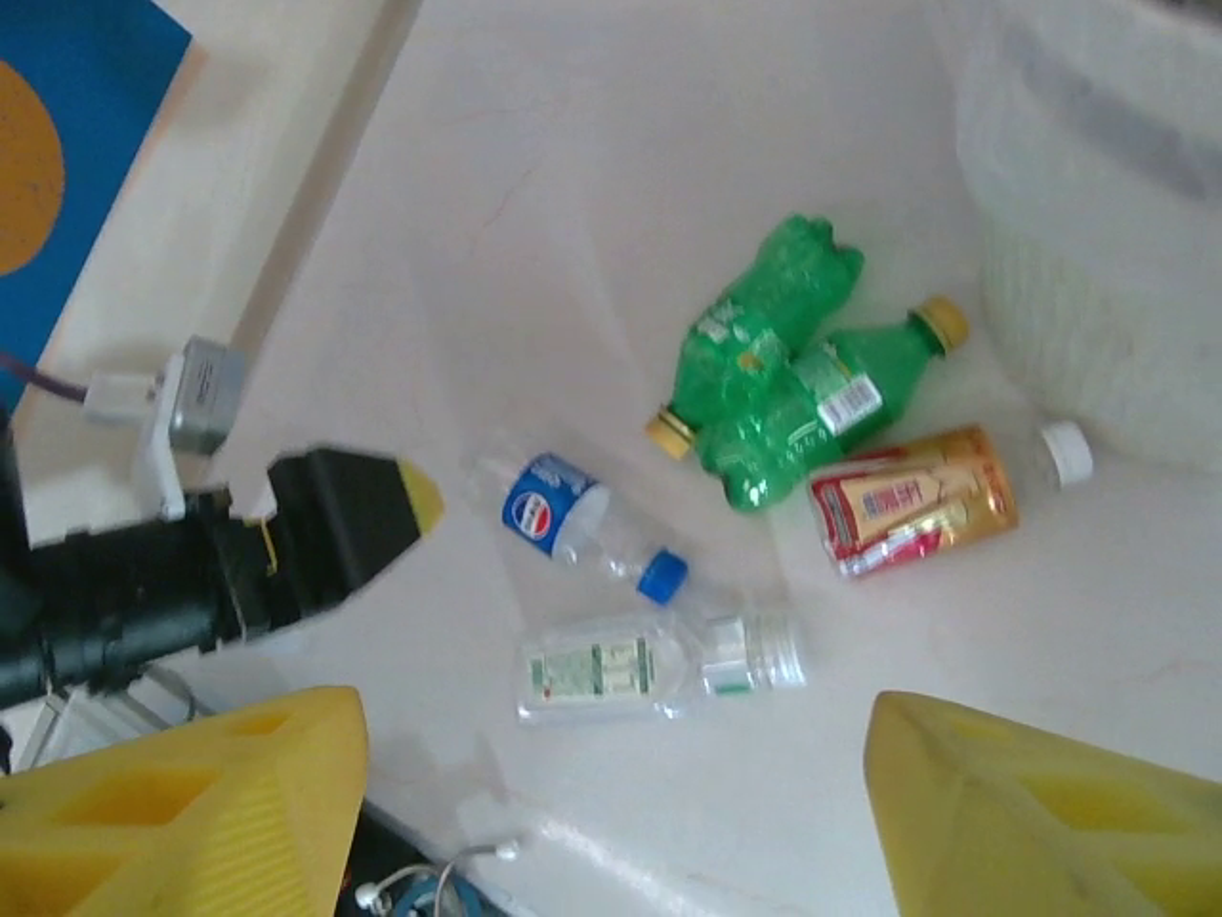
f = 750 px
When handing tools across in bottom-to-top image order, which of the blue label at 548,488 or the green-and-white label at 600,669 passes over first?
the green-and-white label
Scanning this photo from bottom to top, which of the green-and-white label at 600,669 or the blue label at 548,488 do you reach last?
the blue label
